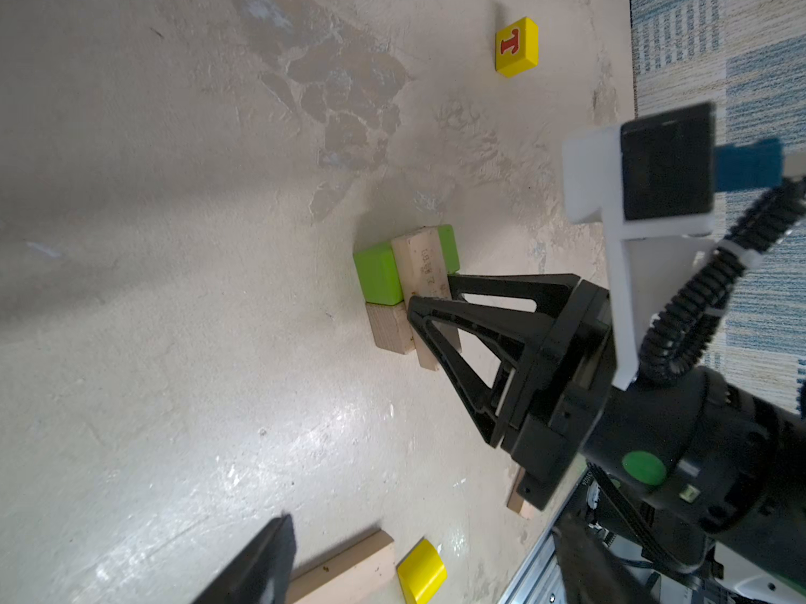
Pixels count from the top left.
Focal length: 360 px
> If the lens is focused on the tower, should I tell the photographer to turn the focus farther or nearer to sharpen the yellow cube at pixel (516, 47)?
farther
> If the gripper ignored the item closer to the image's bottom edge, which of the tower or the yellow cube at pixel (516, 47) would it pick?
the yellow cube
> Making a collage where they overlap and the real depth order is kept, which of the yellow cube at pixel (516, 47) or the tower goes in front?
the tower
